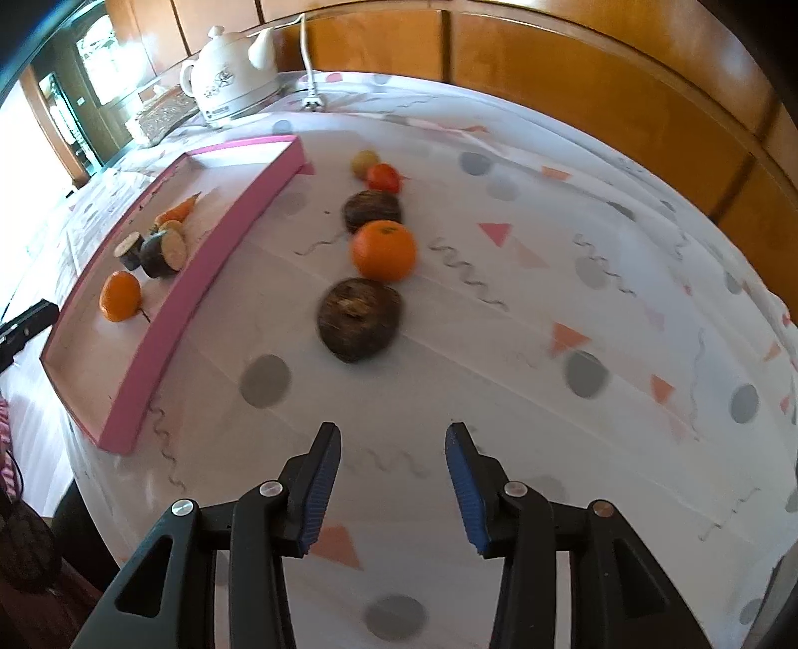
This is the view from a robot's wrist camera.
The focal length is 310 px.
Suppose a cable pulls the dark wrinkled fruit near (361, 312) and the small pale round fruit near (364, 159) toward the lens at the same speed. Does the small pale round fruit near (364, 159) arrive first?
no
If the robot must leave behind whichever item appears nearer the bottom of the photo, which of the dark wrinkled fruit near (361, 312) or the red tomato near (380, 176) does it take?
the red tomato
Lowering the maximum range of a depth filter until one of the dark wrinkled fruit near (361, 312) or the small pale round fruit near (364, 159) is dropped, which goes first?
the small pale round fruit
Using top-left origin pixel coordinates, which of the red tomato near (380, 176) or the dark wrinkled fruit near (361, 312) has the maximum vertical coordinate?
the dark wrinkled fruit
